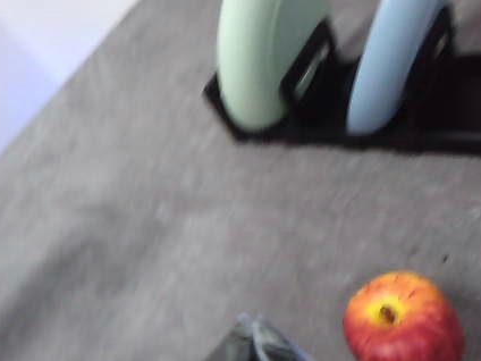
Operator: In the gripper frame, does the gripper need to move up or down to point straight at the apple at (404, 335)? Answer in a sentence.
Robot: In gripper coordinates, the vertical direction toward the apple at (404, 335) is down.
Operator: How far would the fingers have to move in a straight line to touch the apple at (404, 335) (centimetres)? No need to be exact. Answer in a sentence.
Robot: The apple at (404, 335) is located 19 cm from the end effector's fingertips.
